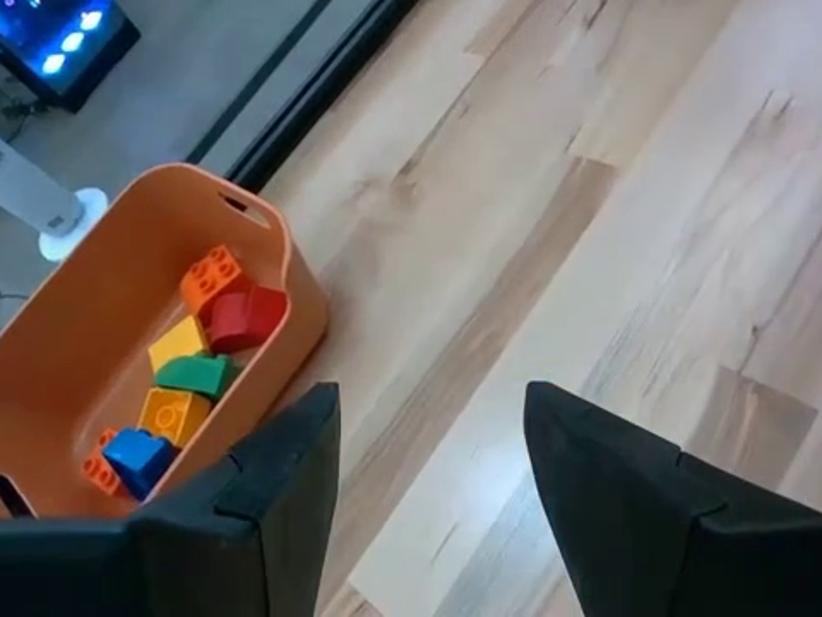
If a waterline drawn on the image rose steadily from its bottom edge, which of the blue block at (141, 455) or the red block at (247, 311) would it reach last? The red block
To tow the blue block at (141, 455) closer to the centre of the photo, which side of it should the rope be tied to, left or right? Right
